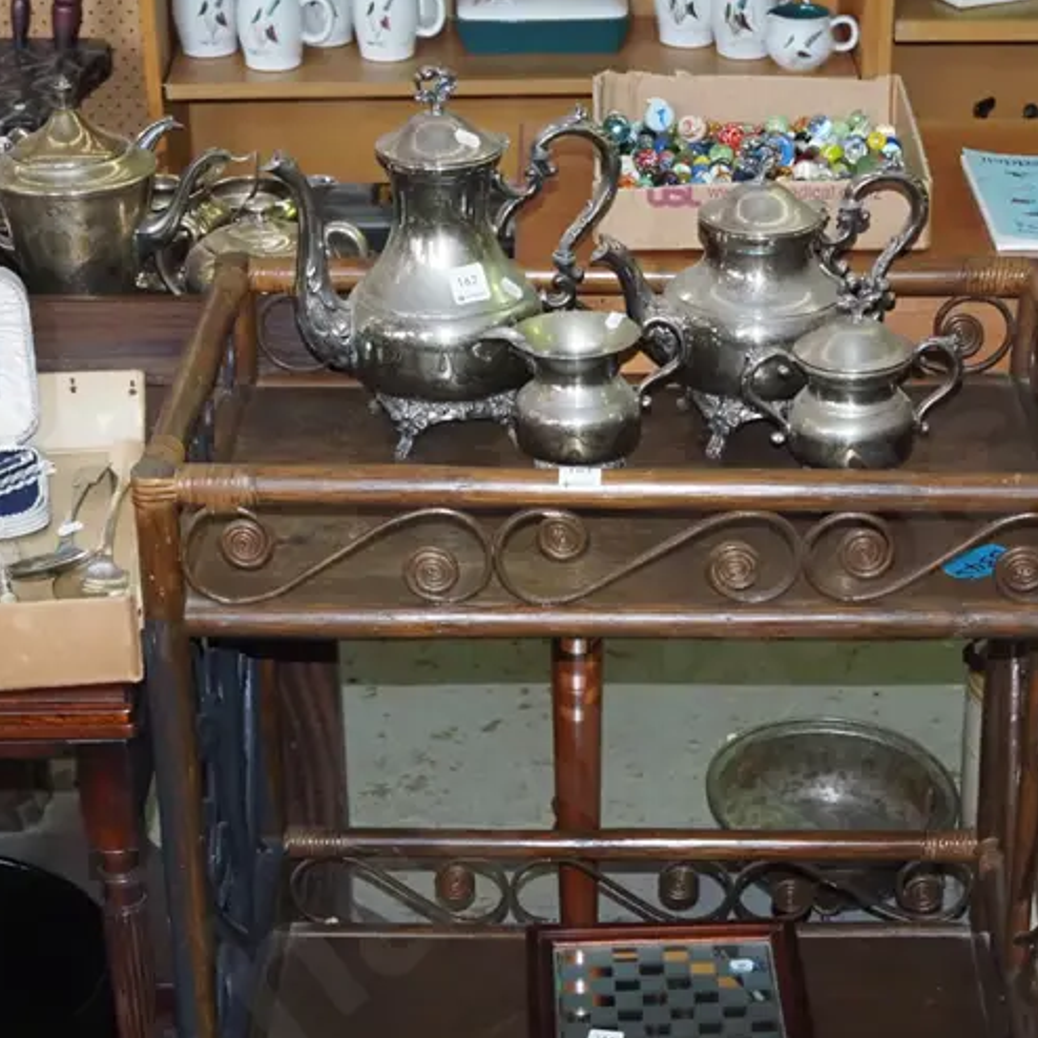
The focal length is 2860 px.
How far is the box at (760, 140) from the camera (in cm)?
266.1
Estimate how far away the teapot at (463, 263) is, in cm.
213.9
